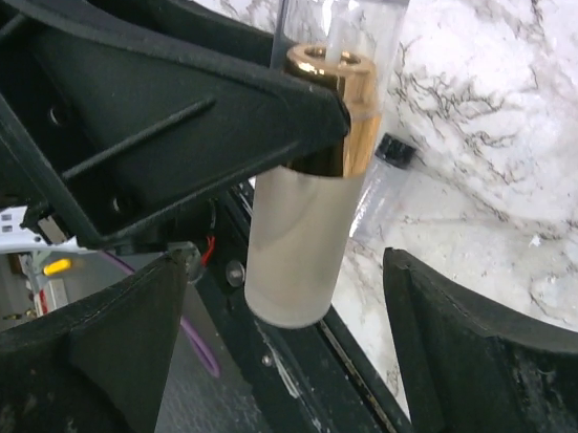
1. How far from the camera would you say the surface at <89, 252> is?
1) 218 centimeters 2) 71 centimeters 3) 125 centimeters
2
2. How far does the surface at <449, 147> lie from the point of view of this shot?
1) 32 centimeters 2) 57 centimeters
1
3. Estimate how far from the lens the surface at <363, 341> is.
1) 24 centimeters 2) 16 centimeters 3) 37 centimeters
3
